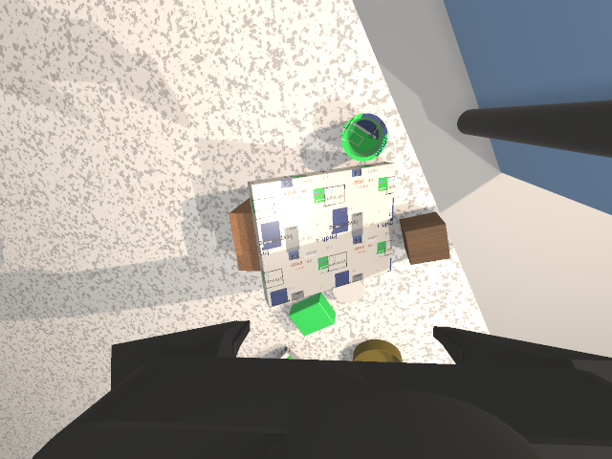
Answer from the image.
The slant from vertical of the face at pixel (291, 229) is 58°.
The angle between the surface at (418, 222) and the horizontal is 90°.
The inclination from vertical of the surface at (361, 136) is 90°.
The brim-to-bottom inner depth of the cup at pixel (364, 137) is 4.0 centimeters.
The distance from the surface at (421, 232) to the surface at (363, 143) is 13.6 centimeters.
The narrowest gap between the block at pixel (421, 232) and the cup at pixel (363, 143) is 10.1 centimeters.
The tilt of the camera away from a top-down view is 24°.
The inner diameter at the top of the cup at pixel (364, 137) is 4.4 centimeters.
